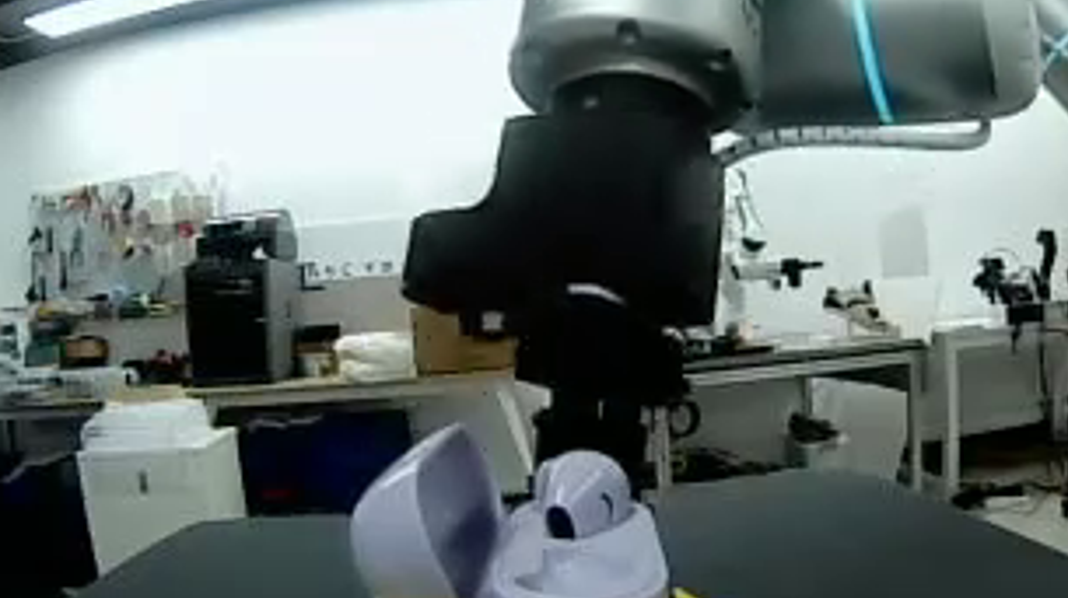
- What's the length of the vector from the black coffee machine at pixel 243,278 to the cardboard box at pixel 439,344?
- About 82.0 centimetres.
